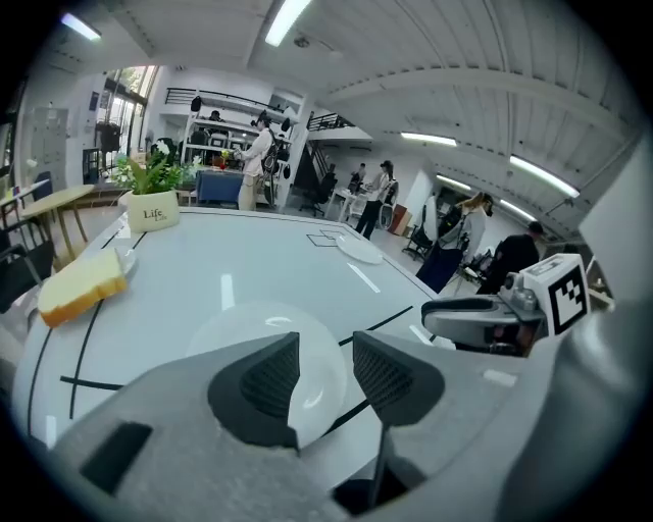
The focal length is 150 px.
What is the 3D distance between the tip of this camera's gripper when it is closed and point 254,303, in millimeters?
120

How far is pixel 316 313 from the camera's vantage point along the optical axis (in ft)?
0.682

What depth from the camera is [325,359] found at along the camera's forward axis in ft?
0.468

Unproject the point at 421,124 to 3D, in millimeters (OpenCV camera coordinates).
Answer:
(2051, -2819, 2370)

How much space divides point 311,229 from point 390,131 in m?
4.692

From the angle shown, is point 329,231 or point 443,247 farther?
point 443,247

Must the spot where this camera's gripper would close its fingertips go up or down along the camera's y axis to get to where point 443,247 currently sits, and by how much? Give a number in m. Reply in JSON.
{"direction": "up", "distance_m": 0.140}

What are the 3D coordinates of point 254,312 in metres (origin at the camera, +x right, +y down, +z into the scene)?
(-0.085, 0.068, 0.167)

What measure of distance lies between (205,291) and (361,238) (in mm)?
537

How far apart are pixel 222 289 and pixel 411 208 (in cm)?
573.8

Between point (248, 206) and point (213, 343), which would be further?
point (248, 206)

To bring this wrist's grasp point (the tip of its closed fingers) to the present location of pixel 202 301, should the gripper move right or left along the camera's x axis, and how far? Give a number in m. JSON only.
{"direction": "left", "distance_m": 0.164}

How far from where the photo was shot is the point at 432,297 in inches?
14.03

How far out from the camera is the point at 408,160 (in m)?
4.152

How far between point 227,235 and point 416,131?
4465 mm

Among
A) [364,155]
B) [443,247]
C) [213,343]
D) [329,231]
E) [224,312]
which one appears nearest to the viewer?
[213,343]

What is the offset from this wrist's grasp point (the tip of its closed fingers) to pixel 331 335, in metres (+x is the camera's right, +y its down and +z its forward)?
(-0.002, 0.043, 0.062)

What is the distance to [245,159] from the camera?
1659 mm

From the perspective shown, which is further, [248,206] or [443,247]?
[248,206]

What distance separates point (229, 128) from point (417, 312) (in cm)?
337.8

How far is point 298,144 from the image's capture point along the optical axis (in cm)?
277.0

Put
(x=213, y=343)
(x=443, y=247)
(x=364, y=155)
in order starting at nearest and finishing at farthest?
1. (x=213, y=343)
2. (x=443, y=247)
3. (x=364, y=155)

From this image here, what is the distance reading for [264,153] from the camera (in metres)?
1.659

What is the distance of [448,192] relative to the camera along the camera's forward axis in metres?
4.835

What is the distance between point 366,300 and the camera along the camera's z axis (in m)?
0.269

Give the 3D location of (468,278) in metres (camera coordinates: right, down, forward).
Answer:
(4.272, 0.695, 3.605)

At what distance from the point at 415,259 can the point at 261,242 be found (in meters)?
3.842
